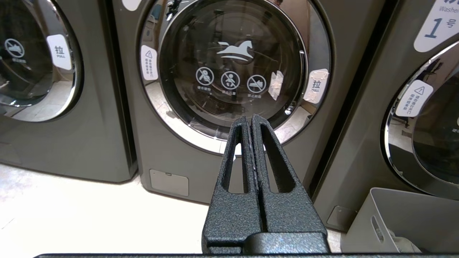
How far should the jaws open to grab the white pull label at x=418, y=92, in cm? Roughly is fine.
Best guess: 6 cm.
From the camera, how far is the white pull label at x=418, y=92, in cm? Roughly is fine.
I'd estimate 62 cm.
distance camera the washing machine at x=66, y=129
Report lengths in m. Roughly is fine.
Depth: 0.89 m.
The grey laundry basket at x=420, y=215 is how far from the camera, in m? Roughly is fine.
0.80 m.
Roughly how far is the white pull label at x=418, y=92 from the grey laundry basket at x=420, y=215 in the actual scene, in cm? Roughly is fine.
The distance is about 46 cm.
